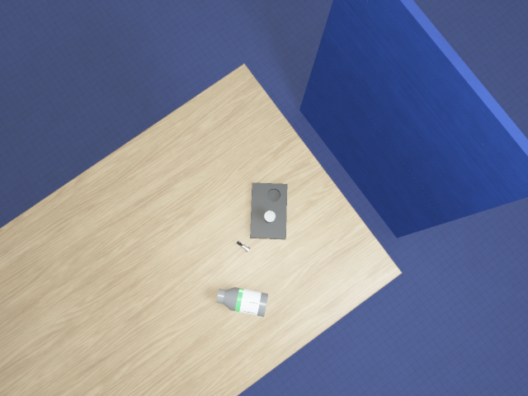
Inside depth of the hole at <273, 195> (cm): 0.9
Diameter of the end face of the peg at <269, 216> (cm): 2.3
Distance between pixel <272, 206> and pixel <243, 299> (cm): 20.9
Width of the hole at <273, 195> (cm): 2.9
